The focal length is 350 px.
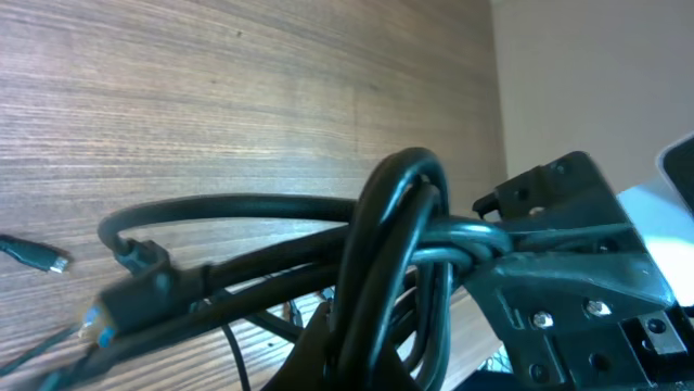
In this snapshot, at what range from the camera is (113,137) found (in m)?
0.288

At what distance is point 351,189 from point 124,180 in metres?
0.261

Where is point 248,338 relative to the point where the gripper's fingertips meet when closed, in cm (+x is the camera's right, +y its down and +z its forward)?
(-10.0, 11.1, 26.2)

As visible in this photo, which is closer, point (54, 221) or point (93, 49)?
point (54, 221)

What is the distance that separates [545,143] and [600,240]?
2.284 feet

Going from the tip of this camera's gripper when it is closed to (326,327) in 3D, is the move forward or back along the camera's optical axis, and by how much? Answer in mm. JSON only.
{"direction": "back", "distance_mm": 18}

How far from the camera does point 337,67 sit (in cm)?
46.4

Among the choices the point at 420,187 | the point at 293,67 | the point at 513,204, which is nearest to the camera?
the point at 420,187

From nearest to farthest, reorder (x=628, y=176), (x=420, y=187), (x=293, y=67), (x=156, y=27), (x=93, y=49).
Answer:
(x=420, y=187) → (x=93, y=49) → (x=156, y=27) → (x=293, y=67) → (x=628, y=176)

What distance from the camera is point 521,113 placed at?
770 mm

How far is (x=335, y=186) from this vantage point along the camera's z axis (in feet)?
1.475

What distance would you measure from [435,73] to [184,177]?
470 millimetres

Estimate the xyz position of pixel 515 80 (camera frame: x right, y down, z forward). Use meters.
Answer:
(0.372, -0.256, 0.775)

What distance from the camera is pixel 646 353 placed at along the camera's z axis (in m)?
0.136

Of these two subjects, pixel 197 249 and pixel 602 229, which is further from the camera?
pixel 197 249

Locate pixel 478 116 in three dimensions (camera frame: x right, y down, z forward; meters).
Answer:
(0.268, -0.163, 0.720)

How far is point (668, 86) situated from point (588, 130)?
131 millimetres

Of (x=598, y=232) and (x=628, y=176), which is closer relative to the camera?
(x=598, y=232)

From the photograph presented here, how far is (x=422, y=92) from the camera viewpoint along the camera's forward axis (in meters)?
0.591

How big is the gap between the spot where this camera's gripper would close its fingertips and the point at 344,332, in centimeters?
2.6

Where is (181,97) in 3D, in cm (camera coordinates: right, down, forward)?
(-15.5, -9.3, 32.7)

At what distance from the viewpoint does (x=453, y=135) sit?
650 mm

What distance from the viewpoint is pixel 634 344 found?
13.9 cm

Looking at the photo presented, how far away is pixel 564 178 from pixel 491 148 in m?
0.628

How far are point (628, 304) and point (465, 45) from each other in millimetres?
693

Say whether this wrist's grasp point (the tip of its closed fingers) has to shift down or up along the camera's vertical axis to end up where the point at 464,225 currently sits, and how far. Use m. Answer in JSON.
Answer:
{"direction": "up", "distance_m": 0.026}

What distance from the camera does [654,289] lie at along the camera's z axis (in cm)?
11.6
